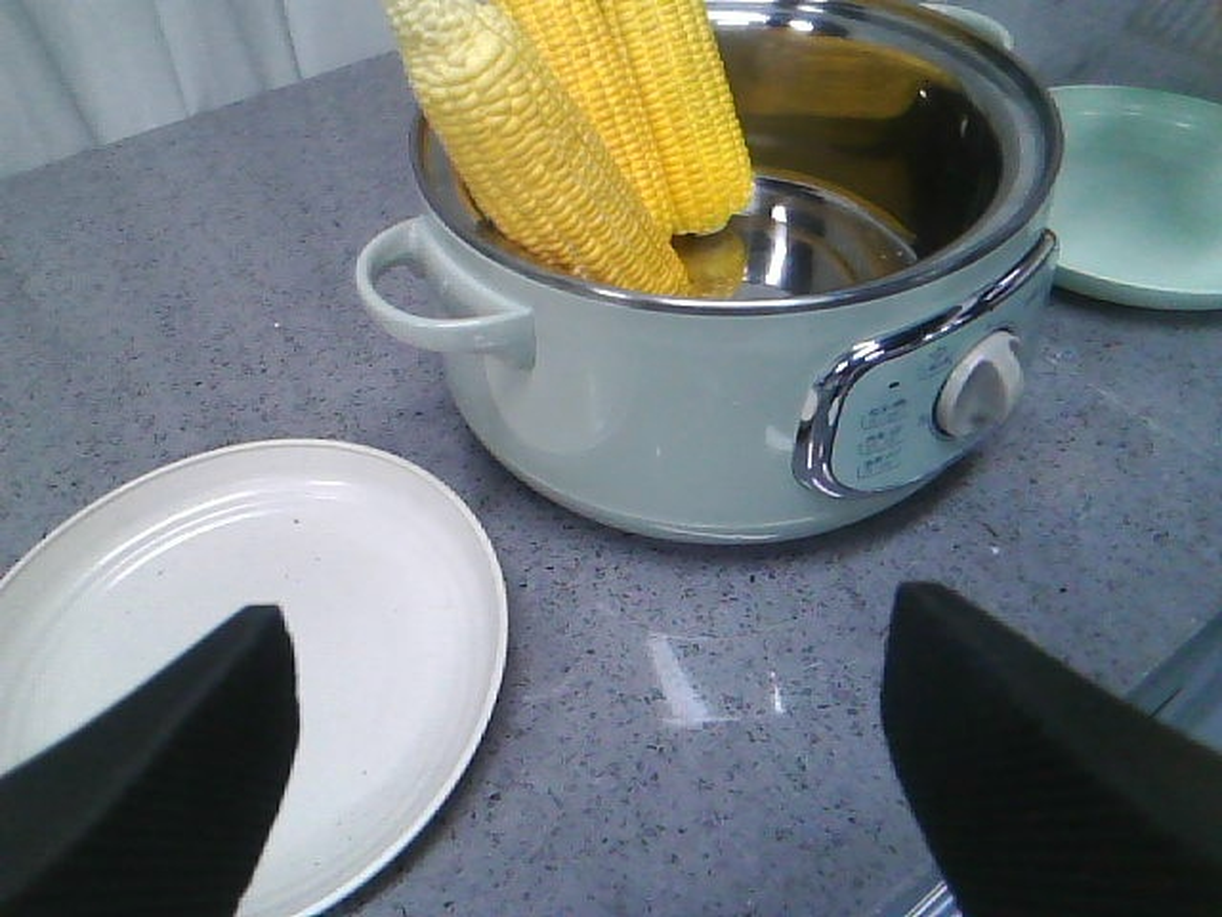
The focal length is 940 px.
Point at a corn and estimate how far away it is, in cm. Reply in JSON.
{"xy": [537, 167], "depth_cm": 30.4}
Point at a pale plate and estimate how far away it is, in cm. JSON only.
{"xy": [379, 568], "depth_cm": 37.8}
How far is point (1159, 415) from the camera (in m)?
0.422
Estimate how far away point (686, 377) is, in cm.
30.0
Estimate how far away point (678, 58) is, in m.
0.397
